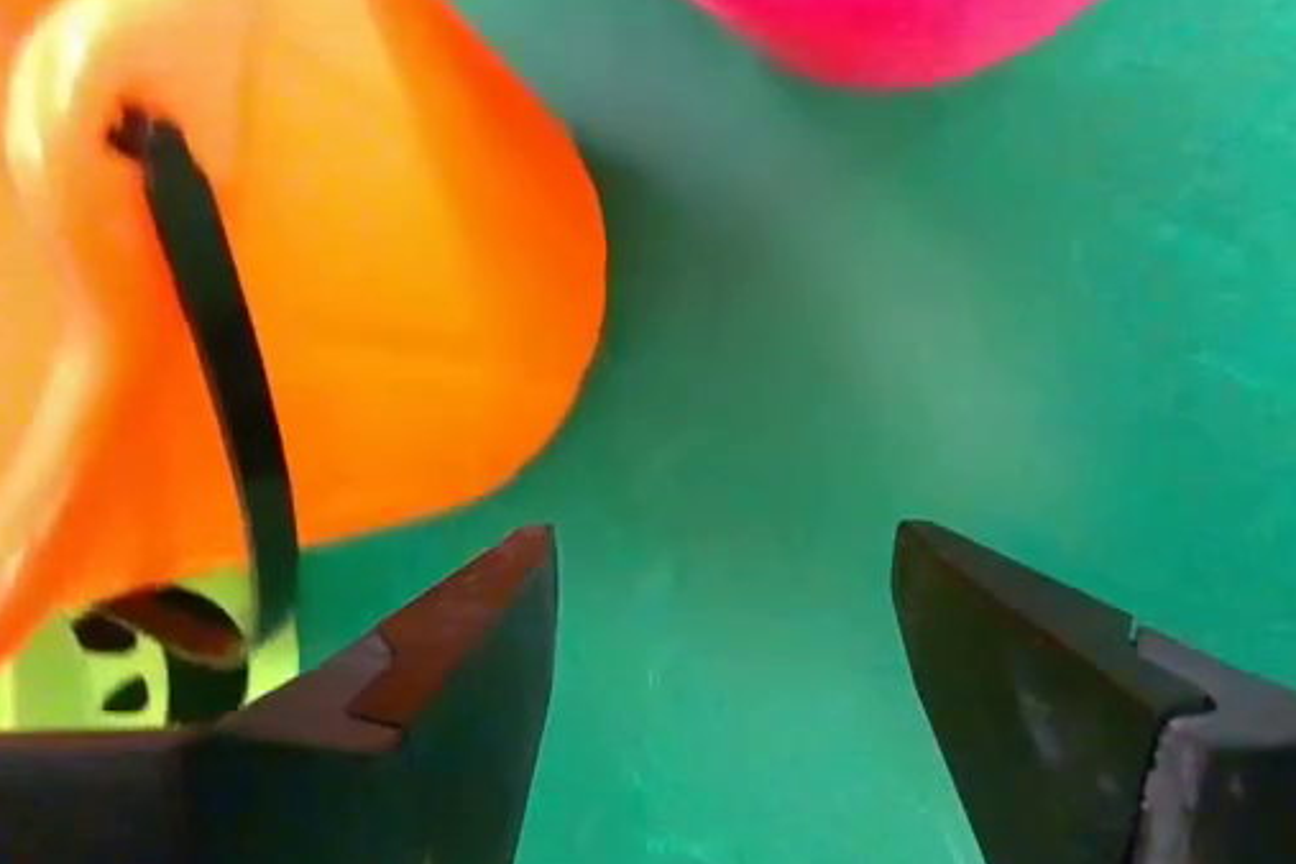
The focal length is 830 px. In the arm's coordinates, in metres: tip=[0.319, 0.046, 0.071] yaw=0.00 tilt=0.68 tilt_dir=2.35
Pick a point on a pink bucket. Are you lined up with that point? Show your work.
Pink bucket: pixel (921, 26)
Spot straight below the gripper: (892, 539)
Error right in the image ~ 0.015 m
Error up in the image ~ 0.097 m
Image right, in the arm's axes = (cos(yaw), sin(yaw)) = (cos(0.00), sin(0.00)) = (1.000, 0.000)
Image up, in the arm's axes = (-sin(yaw), cos(yaw)) = (0.000, 1.000)
Move = error right * image right + error up * image up = 0.015 * (1.000, 0.000) + 0.097 * (0.000, 1.000) = (0.015, 0.097) m
New position = tip + move = (0.319, 0.046) + (0.015, 0.097) = (0.334, 0.143) m
Distance to move = sqrt(0.015**2 + 0.097**2) = 0.098 m
Lined up (within 0.02 m)? 0.098 >= 0.02, so no
